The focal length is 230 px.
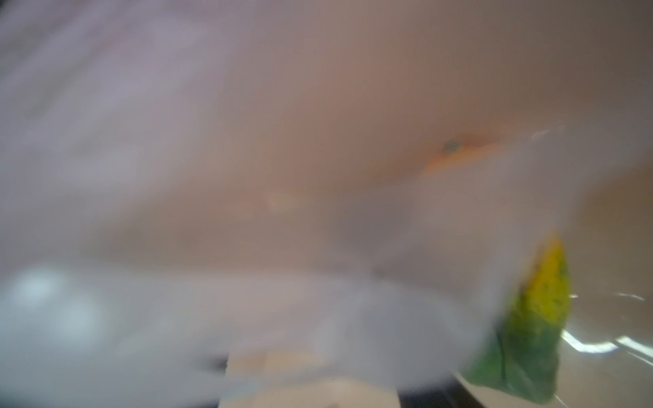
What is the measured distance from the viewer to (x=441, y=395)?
0.194 feet
